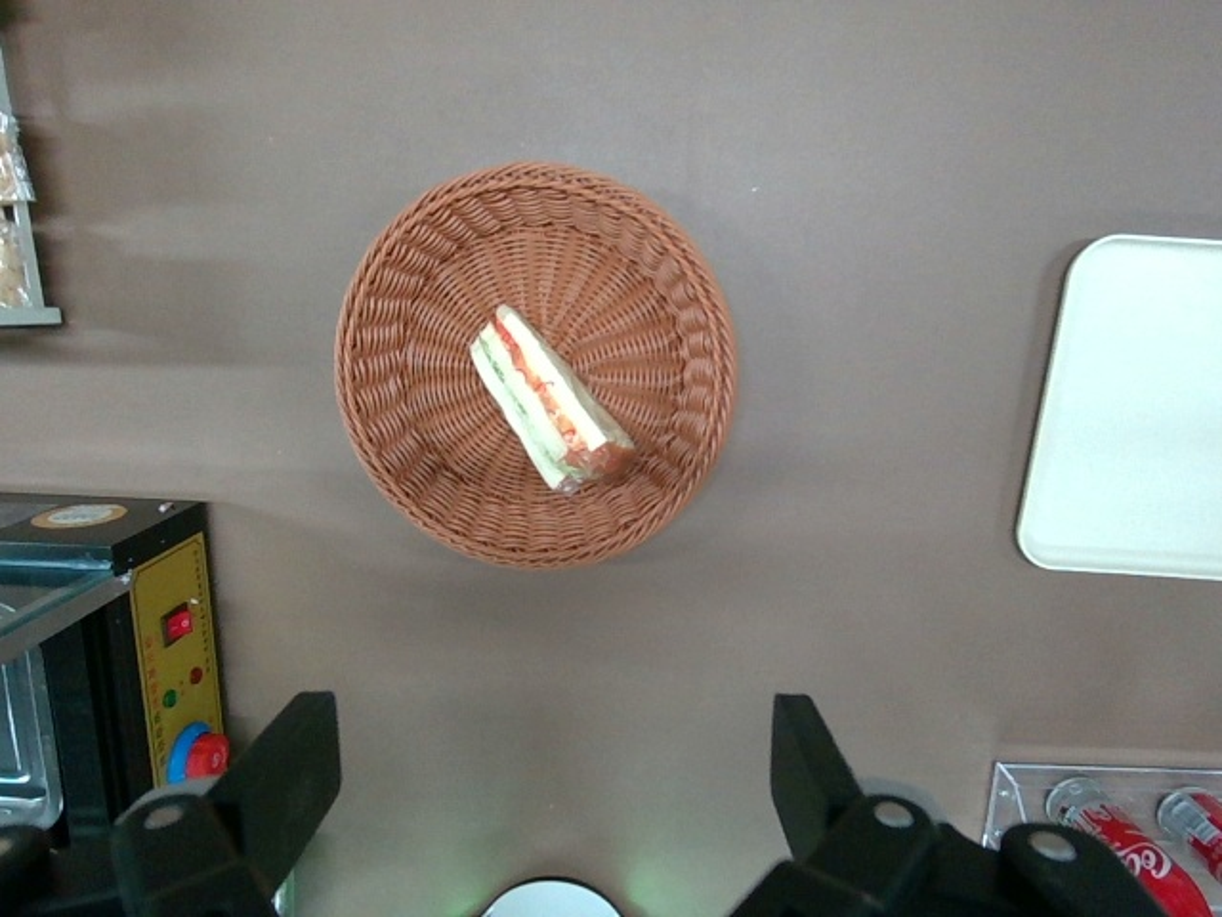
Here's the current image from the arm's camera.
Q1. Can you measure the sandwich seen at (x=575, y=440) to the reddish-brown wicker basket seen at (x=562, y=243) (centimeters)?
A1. 17.1 centimeters

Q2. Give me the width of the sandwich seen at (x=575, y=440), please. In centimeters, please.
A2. 5.5 centimeters

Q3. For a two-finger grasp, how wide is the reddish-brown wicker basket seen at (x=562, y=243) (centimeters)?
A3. 28.8 centimeters

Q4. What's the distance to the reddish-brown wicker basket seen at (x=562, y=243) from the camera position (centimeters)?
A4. 55.7 centimeters

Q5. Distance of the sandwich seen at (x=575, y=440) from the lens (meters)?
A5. 0.479 meters

